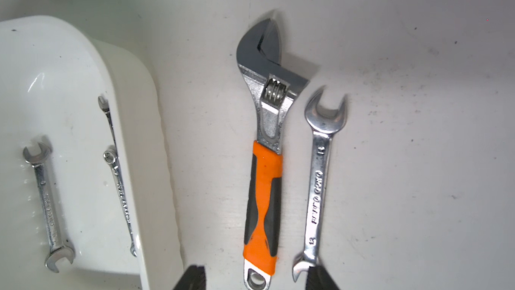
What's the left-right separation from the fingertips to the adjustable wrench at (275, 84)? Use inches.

0.7 inches to the right.

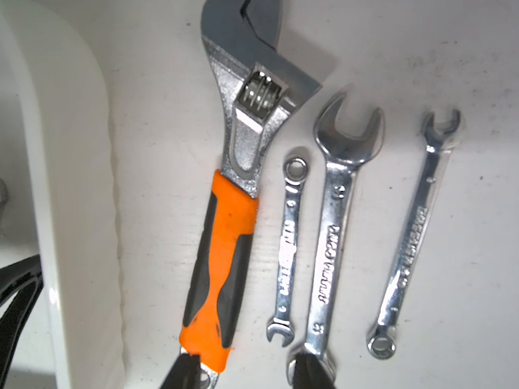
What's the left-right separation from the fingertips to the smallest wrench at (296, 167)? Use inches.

1.0 inches to the right.

